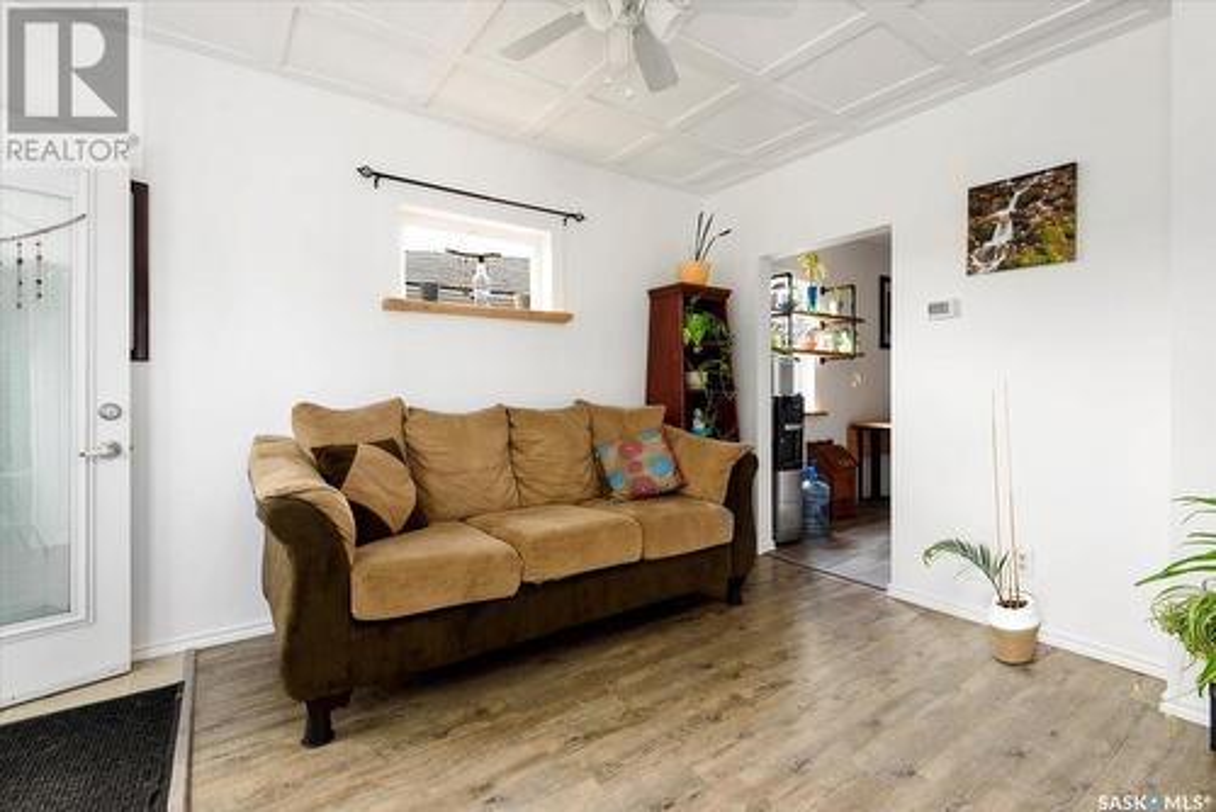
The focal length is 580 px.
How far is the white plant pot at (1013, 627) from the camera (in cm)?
234.4
